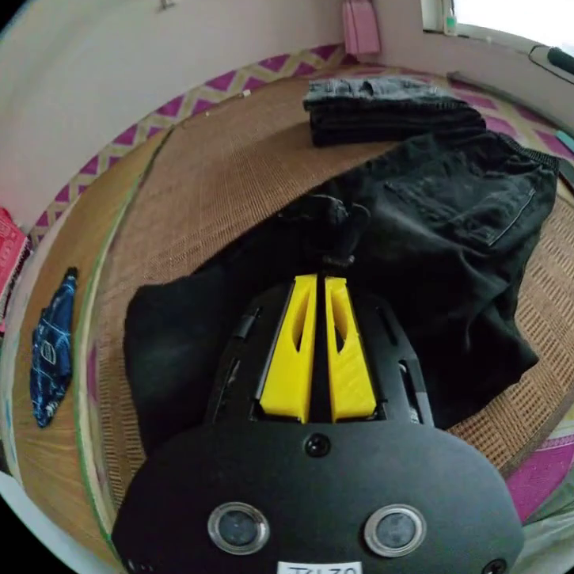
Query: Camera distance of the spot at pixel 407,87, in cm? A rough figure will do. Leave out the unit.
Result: 40
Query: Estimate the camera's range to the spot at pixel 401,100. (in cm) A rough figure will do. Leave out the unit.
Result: 33
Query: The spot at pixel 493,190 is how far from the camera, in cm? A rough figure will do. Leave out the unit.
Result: 22
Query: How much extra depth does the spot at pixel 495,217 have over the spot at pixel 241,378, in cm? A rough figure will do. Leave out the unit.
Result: 11
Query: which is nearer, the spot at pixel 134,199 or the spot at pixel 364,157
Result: spot at pixel 364,157
